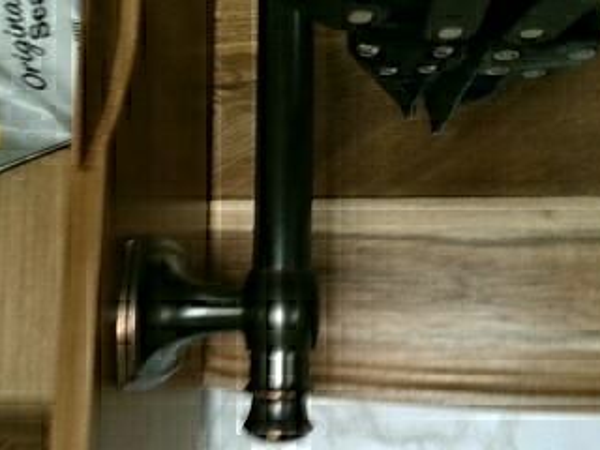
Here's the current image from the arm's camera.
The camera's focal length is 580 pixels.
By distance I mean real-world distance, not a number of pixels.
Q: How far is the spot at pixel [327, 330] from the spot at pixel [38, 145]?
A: About 159 millimetres
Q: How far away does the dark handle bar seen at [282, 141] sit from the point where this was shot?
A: About 209 millimetres
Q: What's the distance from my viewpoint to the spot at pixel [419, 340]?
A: About 258 millimetres
